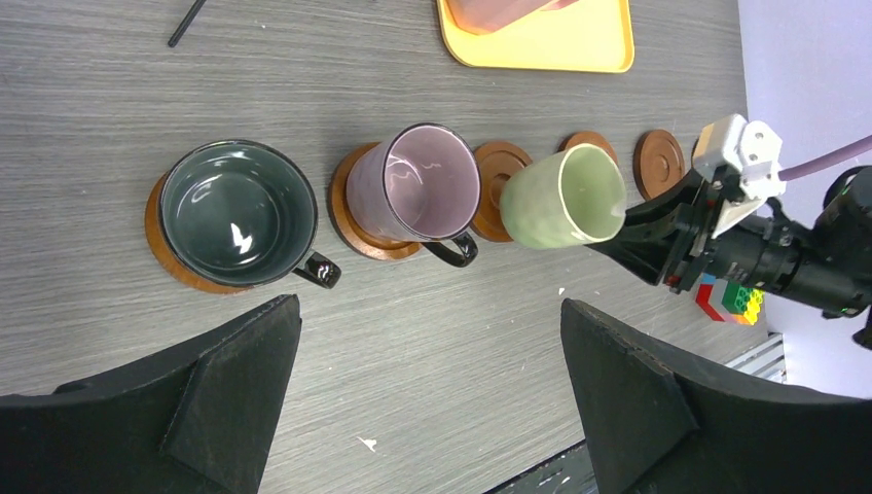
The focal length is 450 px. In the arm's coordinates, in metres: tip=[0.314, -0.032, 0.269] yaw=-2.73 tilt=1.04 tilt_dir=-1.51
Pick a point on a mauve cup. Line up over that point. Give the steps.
Mauve cup: at (412, 189)
Spot straight below the gripper: (276, 290)
Offset right in the image ≈ 0.117 m
Offset up in the image ≈ 0.093 m
Image right, in the arm's axes = (cos(yaw), sin(yaw)) = (cos(-2.73), sin(-2.73)) = (-0.916, -0.400)
Image up, in the arm's axes = (-sin(yaw), cos(yaw)) = (0.400, -0.916)
Move = offset right × image right + offset up × image up = 0.117 × (-0.916, -0.400) + 0.093 × (0.400, -0.916) = (-0.070, -0.132) m
New position = tip + move = (0.314, -0.032) + (-0.070, -0.132) = (0.244, -0.164) m
Length of the move = √((-0.070)² + (-0.132)²) = 0.149 m
Lined up to begin with (within 0.02 m)? 0.149 ≥ 0.02, so no
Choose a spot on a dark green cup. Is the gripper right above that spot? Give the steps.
Dark green cup: at (238, 210)
Spot straight below the gripper: (276, 290)
Offset right in the image ≈ -0.033 m
Offset up in the image ≈ 0.061 m
Image right, in the arm's axes = (cos(yaw), sin(yaw)) = (cos(-2.73), sin(-2.73)) = (-0.916, -0.400)
Image up, in the arm's axes = (-sin(yaw), cos(yaw)) = (0.400, -0.916)
Move = offset right × image right + offset up × image up = -0.033 × (-0.916, -0.400) + 0.061 × (0.400, -0.916) = (0.055, -0.043) m
New position = tip + move = (0.314, -0.032) + (0.055, -0.043) = (0.369, -0.075) m
Length of the move = √(0.055² + (-0.043)²) = 0.070 m
Lined up (within 0.02 m)? 0.070 ≥ 0.02, so no
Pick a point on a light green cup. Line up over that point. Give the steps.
Light green cup: at (588, 211)
Spot straight below the gripper: (276, 290)
Offset right in the image ≈ 0.268 m
Offset up in the image ≈ 0.074 m
Image right, in the arm's axes = (cos(yaw), sin(yaw)) = (cos(-2.73), sin(-2.73)) = (-0.916, -0.400)
Image up, in the arm's axes = (-sin(yaw), cos(yaw)) = (0.400, -0.916)
Move = offset right × image right + offset up × image up = 0.268 × (-0.916, -0.400) + 0.074 × (0.400, -0.916) = (-0.216, -0.175) m
New position = tip + move = (0.314, -0.032) + (-0.216, -0.175) = (0.098, -0.207) m
Length of the move = √((-0.216)² + (-0.175)²) = 0.278 m
Lined up to begin with (within 0.02 m)? 0.278 ≥ 0.02, so no
